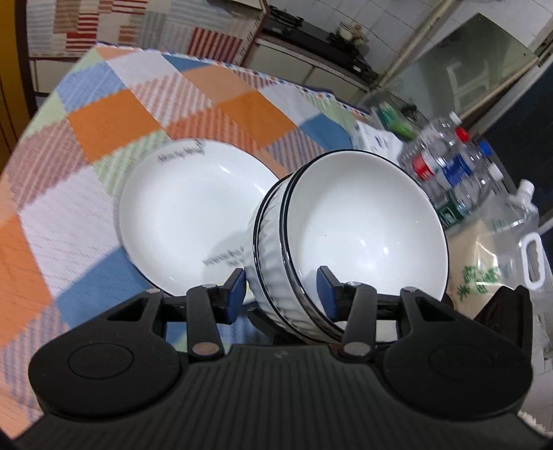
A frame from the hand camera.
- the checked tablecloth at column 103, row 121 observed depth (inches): 12.0
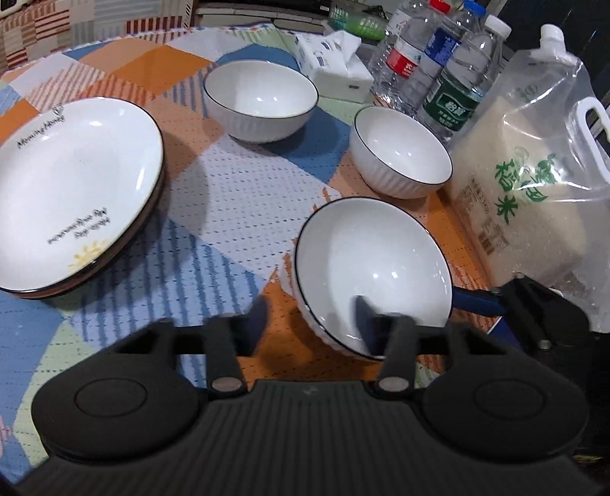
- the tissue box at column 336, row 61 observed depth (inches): 13.9
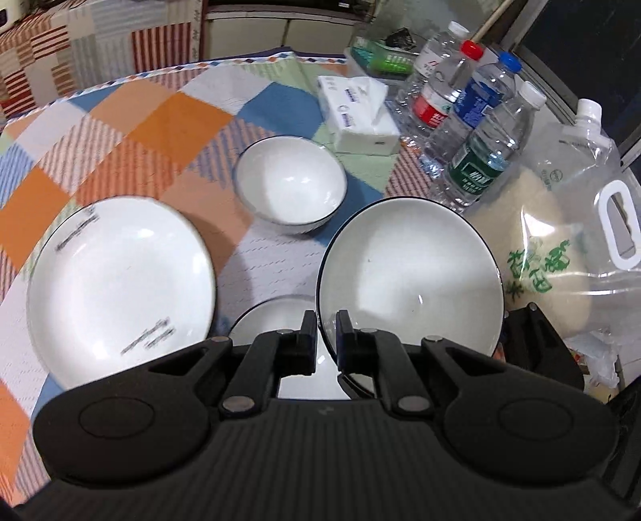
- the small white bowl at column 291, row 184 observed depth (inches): 13.9
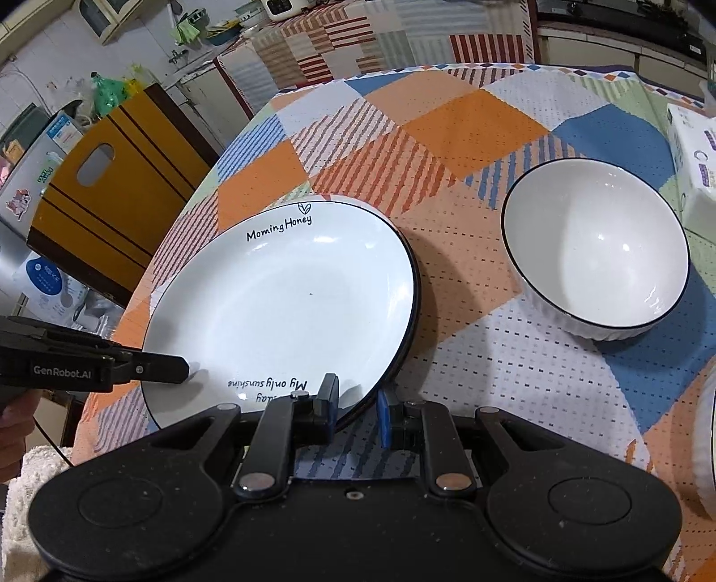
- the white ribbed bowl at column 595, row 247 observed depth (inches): 7.2
